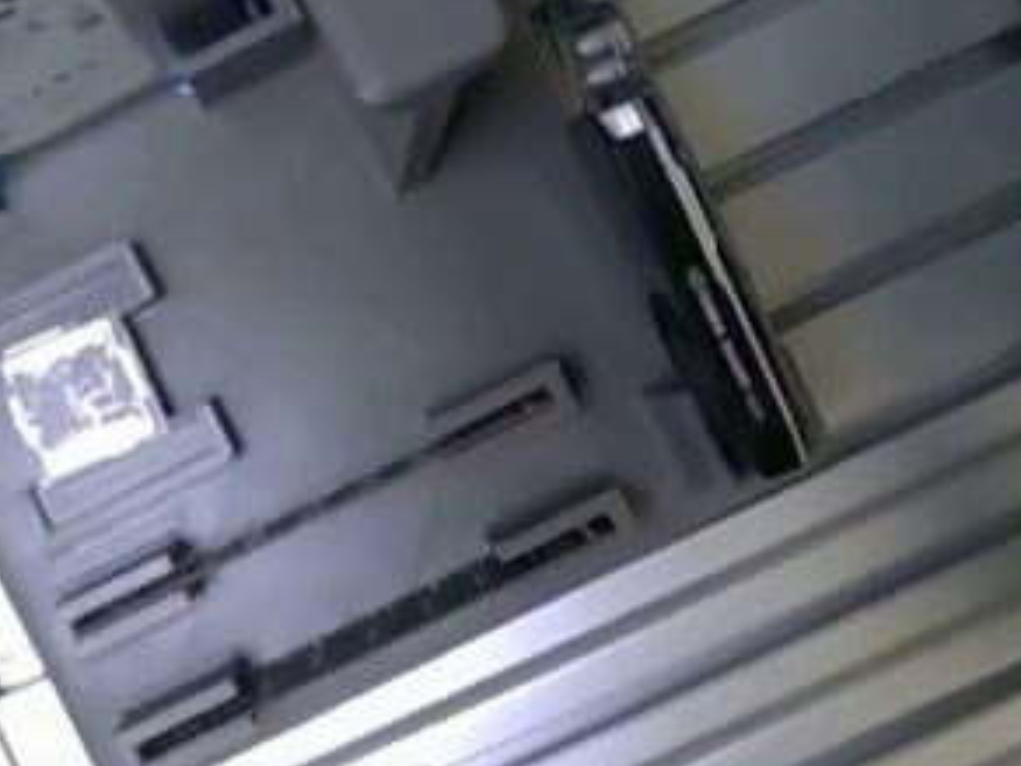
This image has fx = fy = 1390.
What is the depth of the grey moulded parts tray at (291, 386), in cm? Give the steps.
Actual span ~ 16.9 cm
Edges: (166, 89), (446, 649)
Span in pixels = sqrt((446 - 166)**2 + (649 - 89)**2) = 626 px
Depth = focal length * actual span / span in pixels = 1390 * 16.9 / 626 = 37.5 cm
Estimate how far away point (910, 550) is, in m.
0.38
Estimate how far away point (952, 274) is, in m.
0.38
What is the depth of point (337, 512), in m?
0.37
